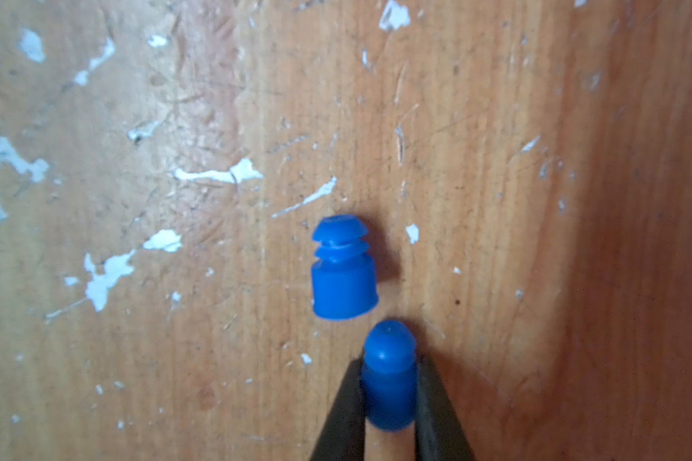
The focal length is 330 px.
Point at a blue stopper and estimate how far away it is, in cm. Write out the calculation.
Position in the image: (389, 380)
Endpoints: (361, 375), (417, 375)
Size in pixels = 417 - 361 = 56 px
Physical size ≈ 1.5 cm
Distance = focal length · physical size / size in pixels = 330 · 1.5 / 56 = 8.8 cm
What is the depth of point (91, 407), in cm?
10.2
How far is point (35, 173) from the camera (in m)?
0.09
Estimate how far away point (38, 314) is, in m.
0.10
